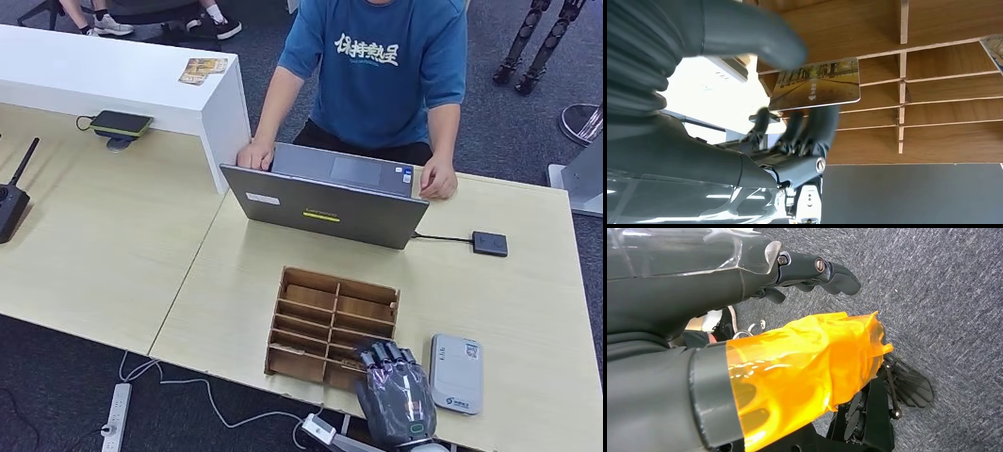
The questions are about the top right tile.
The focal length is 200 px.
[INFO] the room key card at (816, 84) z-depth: 0.12 m
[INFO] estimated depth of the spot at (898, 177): 0.31 m
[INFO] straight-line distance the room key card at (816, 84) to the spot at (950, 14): 0.09 m
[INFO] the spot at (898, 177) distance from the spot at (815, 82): 0.26 m
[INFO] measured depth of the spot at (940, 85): 0.15 m
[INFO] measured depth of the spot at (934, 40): 0.11 m
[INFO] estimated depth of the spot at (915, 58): 0.14 m
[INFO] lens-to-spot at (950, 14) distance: 0.11 m
